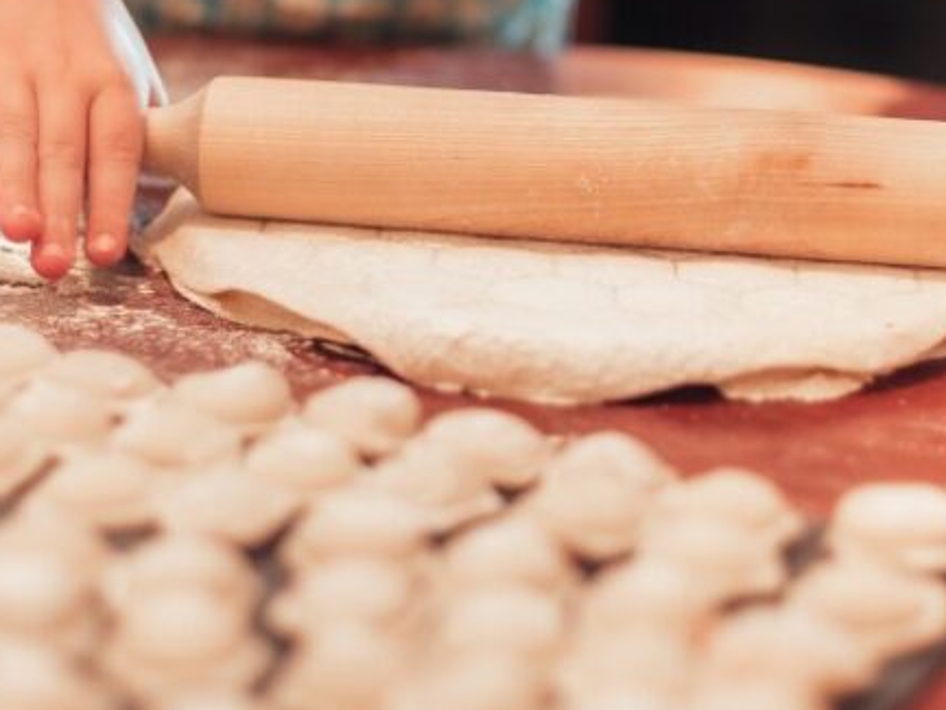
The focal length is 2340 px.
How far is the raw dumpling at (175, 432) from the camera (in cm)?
70.7
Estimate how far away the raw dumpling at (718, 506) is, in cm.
67.0
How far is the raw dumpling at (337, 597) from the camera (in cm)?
60.0
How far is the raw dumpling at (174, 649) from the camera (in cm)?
56.8
